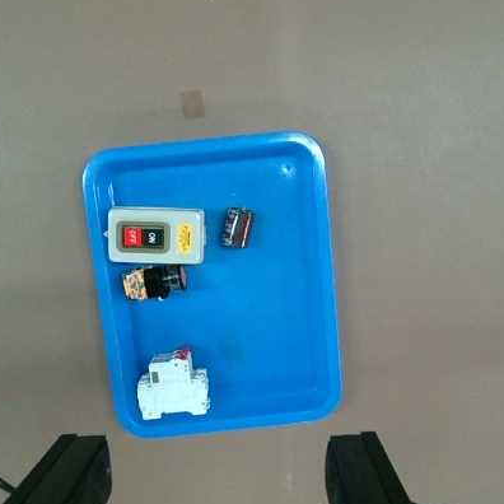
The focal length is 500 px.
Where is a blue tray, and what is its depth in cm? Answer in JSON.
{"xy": [255, 312], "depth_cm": 58.5}
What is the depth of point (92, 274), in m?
0.57
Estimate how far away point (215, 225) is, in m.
0.57
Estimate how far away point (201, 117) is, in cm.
55.0
